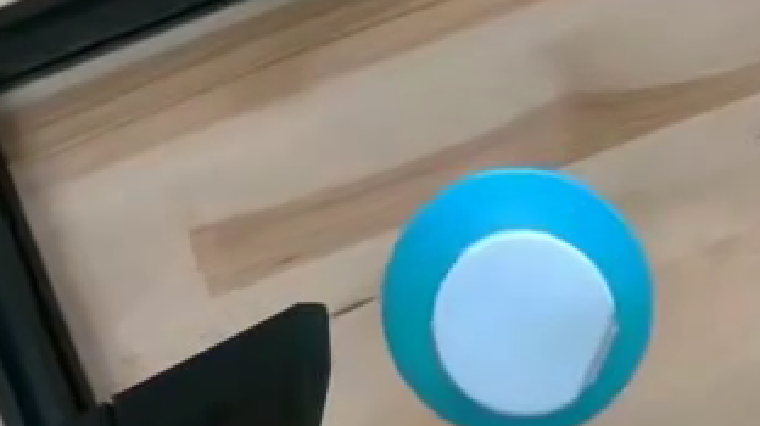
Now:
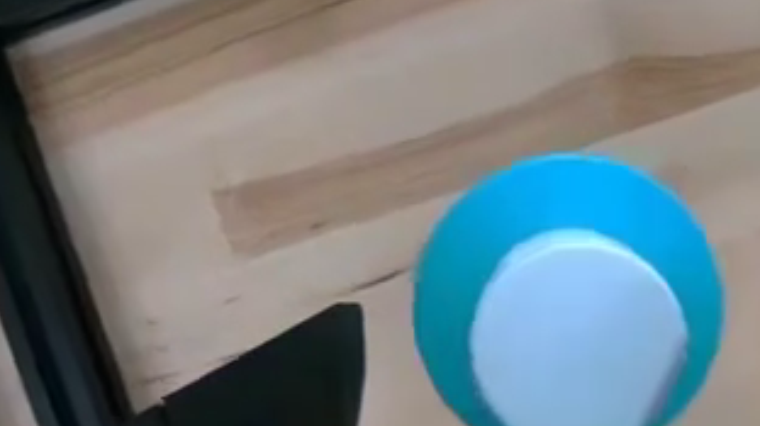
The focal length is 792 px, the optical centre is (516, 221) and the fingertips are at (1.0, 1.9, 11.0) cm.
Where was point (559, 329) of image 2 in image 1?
[510, 310]
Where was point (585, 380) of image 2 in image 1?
[533, 353]
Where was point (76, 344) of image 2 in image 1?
[56, 382]
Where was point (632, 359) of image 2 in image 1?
[569, 332]
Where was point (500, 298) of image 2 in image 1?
[458, 286]
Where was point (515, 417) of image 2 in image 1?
[470, 383]
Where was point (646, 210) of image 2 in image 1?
[583, 212]
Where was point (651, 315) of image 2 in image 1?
[585, 300]
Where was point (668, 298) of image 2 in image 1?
[598, 280]
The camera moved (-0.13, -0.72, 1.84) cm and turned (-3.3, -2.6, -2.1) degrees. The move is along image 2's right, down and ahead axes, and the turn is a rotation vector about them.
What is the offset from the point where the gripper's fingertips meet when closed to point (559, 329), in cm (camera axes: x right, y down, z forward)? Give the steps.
Match in image 1: (510, 310)
Lens distortion: small
With the camera's turn undone = (510, 310) rotated by (3.3, 2.6, 2.1) degrees = (543, 264)
Disparity in y = 264 - 329 = -65 px
Pixels from centre = 264 - 221 = 43 px
Depth = (focal length * move down - pixels from centre * move ahead) / disparity = (792 * (-0.72) - 43 * 1.84) / (-65) = (-570.24 - 79.12) / (-65) = -649.36 / (-65) = 10.0 cm
Right of the camera = (x - centre x) * depth / focal length = (559 - 516) * 10.0 / 792 = 0.5 cm
Down from the camera = (y - centre y) * depth / focal length = (329 - 221) * 10.0 / 792 = 1.4 cm
Offset = (right, down, depth) - fingertips = (0.5, 1.4, 10.0) - (1.0, 1.9, 11.0) = (-0.5, -0.5, -1.0) cm
If I closed now, would that point be between the fingertips? yes
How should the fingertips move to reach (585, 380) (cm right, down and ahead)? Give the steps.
Match in image 1: (533, 353)
Lens distortion: small
With the camera's turn undone = (533, 353) rotated by (3.3, 2.6, 2.1) degrees = (565, 308)
Disparity in y = 308 - 380 = -72 px
Pixels from centre = 308 - 221 = 87 px
Depth = (focal length * move down - pixels from centre * move ahead) / disparity = (792 * (-0.72) - 87 * 1.84) / (-72) = (-570.24 - 160.08) / (-72) = -730.32 / (-72) = 10.1 cm
Right of the camera = (x - centre x) * depth / focal length = (585 - 516) * 10.1 / 792 = 0.9 cm
Down from the camera = (y - centre y) * depth / focal length = (380 - 221) * 10.1 / 792 = 2.0 cm
Offset = (right, down, depth) - fingertips = (0.9, 2.0, 10.1) - (1.0, 1.9, 11.0) = (-0.1, 0.1, -0.9) cm
If I closed now, would that point be between the fingertips? yes
